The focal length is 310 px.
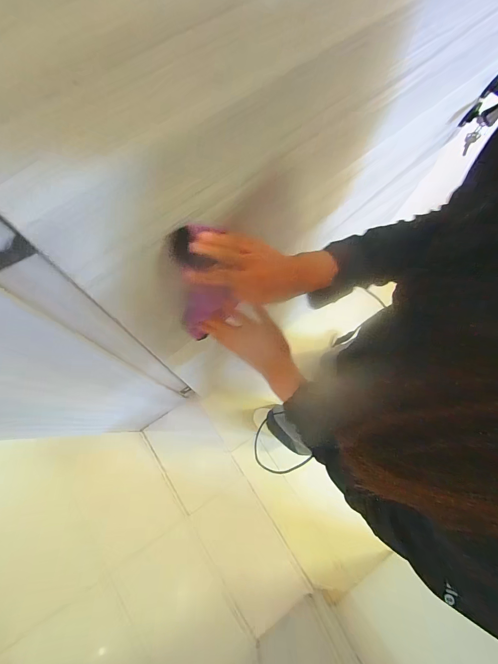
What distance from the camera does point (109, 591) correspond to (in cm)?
111.6

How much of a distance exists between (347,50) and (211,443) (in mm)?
1264

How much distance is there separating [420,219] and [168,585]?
1.429 metres

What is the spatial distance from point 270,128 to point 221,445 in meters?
1.215

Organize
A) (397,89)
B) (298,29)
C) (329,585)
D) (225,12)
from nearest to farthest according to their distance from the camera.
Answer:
1. (225,12)
2. (298,29)
3. (397,89)
4. (329,585)

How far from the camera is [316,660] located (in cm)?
91.2

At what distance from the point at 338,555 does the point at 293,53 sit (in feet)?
4.650

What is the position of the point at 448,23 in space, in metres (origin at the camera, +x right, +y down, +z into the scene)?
(0.215, -0.334, 0.335)

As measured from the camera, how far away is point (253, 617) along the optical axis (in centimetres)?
111.2

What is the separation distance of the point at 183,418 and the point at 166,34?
1.269 metres

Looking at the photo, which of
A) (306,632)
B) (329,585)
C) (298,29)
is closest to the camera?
(298,29)

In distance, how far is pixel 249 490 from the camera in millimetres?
1236

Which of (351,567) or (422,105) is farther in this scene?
(351,567)

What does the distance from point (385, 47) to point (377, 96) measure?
2.49 inches

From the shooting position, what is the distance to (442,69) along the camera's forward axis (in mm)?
416

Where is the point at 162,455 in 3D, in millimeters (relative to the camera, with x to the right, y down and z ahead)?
(-350, 498, 1236)

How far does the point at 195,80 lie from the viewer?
0.183 meters

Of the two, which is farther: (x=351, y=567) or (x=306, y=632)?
(x=351, y=567)

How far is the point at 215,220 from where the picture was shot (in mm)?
314

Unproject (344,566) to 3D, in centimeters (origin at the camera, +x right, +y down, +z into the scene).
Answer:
(34.7, 85.9, 113.9)

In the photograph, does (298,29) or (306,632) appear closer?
(298,29)

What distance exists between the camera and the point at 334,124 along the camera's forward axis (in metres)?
0.332

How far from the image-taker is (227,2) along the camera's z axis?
0.160 metres
